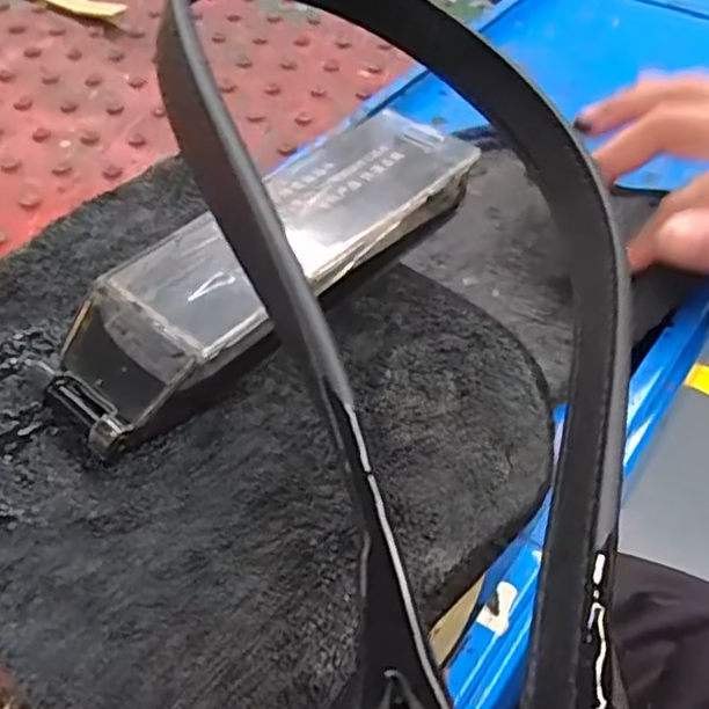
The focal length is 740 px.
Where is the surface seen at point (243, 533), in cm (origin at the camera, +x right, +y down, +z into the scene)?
(-2.6, 4.1, 17.2)

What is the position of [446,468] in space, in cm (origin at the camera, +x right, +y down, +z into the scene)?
(2.3, 2.8, 18.5)

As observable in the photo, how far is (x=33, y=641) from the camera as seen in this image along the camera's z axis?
0.529 feet

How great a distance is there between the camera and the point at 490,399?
0.659 feet

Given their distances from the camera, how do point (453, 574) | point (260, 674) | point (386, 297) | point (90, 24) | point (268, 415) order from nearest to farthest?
point (260, 674) → point (453, 574) → point (268, 415) → point (386, 297) → point (90, 24)

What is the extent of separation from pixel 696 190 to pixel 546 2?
0.284 metres

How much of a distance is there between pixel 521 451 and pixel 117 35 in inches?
17.95

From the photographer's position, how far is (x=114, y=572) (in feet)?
0.555

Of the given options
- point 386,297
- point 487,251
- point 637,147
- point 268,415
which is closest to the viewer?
point 268,415

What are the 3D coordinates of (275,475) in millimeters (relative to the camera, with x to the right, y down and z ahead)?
(-19, 30, 182)

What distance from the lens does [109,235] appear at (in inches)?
9.72

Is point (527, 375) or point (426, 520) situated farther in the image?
point (527, 375)

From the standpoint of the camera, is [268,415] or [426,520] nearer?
[426,520]

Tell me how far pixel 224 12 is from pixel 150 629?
1.596 feet

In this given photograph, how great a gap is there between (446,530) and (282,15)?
1.497 ft

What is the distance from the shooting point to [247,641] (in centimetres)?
15.3

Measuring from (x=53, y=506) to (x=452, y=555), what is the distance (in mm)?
96

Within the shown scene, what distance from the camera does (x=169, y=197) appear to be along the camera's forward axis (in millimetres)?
260

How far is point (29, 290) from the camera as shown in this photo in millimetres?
228

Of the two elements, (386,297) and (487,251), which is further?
(487,251)

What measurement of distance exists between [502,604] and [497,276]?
14.3 centimetres

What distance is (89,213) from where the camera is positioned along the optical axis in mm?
252

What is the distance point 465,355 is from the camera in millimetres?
210
